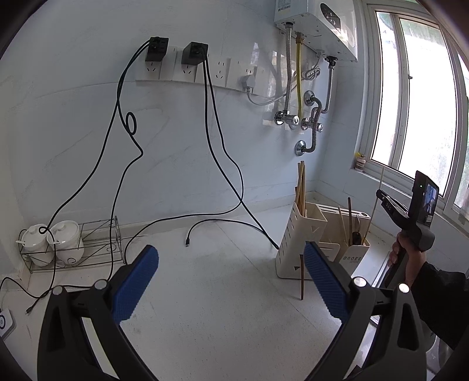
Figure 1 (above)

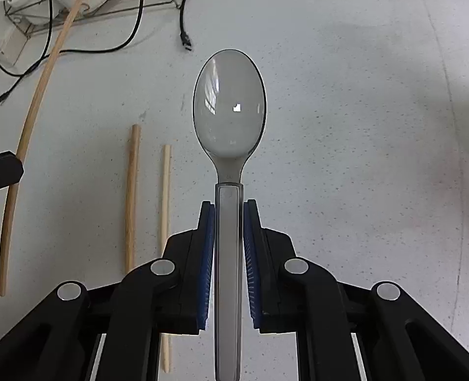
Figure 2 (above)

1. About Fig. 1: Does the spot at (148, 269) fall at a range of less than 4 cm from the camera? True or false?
False.
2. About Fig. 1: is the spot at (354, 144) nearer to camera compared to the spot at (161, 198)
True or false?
False.
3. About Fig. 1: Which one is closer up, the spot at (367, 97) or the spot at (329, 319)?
The closer one is the spot at (329, 319).
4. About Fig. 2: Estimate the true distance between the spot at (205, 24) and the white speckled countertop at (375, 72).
My estimate is 18.8 cm.
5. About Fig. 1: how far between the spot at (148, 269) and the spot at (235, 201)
Roughly 51.7 cm.
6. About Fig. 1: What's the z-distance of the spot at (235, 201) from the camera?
Maybe 60.4 cm.
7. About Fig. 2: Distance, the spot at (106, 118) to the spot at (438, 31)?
36.5 cm or so.
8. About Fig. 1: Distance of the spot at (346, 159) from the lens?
Approximately 68.7 cm.
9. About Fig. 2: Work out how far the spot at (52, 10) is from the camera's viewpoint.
The camera is 29.1 cm from the spot at (52, 10).
